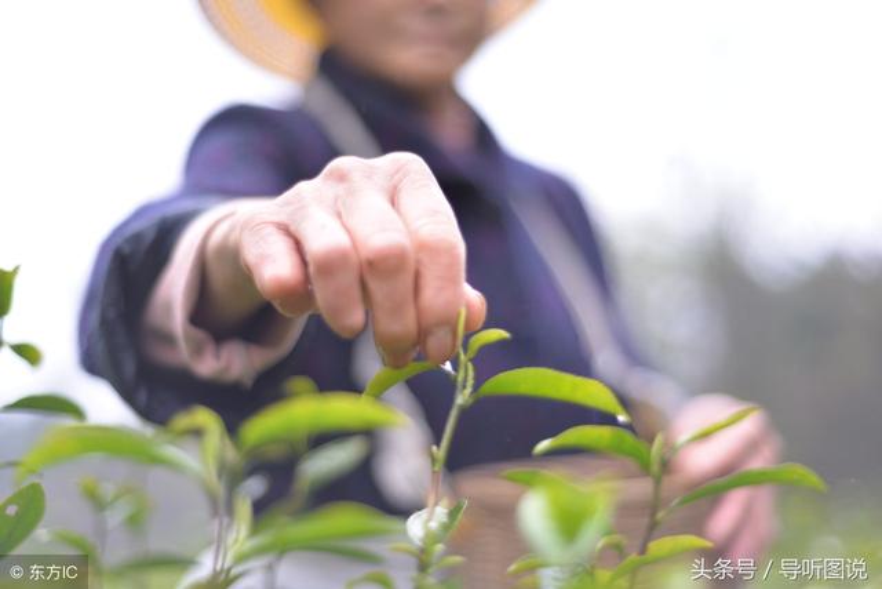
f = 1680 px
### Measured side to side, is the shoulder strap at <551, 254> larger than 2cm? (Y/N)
Y

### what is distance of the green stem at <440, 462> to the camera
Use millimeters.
664mm

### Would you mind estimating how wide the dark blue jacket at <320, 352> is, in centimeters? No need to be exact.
43cm

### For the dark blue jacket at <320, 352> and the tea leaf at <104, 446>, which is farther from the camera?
the dark blue jacket

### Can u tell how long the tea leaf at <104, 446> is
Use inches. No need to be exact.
2in

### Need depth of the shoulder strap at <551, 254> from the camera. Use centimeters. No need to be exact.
175cm

